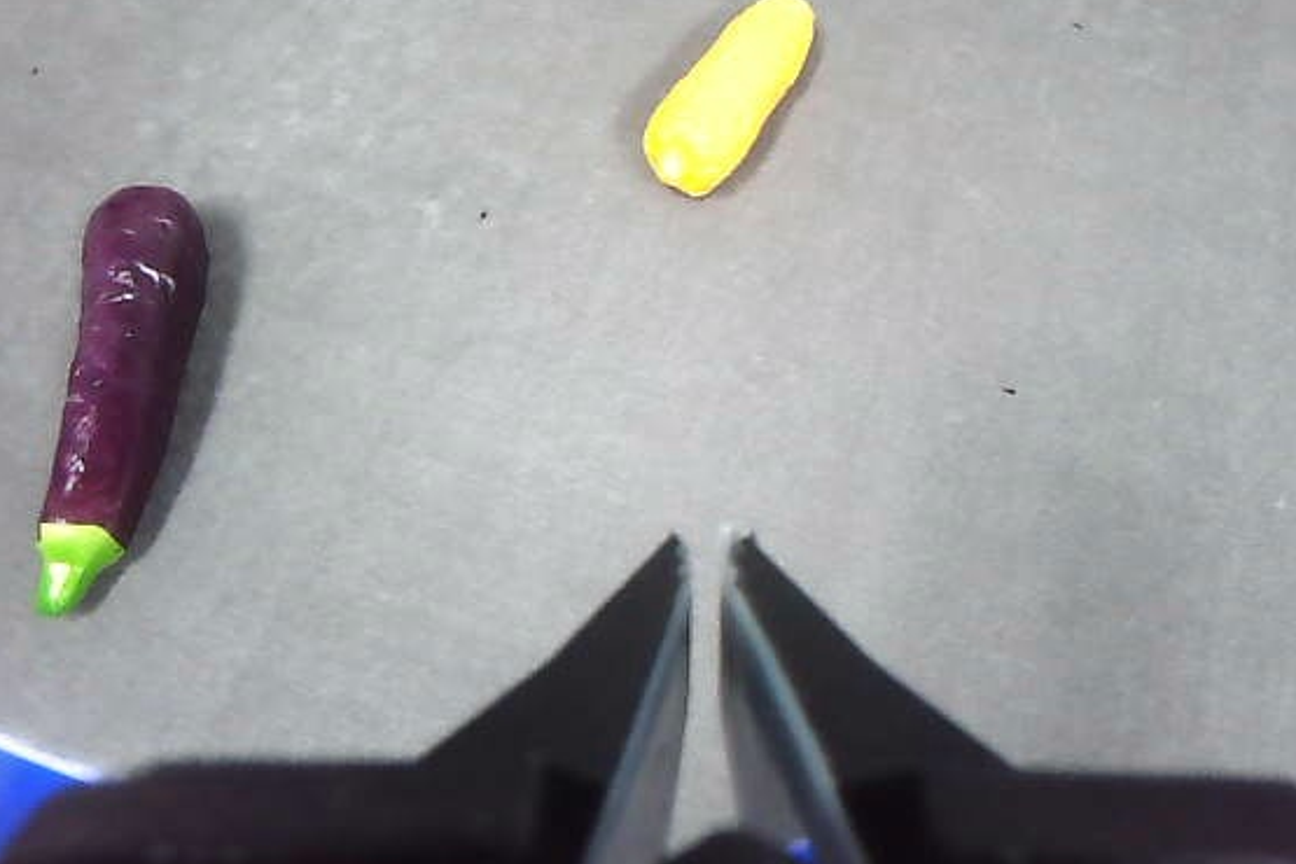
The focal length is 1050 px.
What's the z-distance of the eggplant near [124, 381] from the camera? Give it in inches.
14.6 inches.
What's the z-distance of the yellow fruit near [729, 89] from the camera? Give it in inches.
18.8 inches.
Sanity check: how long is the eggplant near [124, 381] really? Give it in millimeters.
152 millimeters.
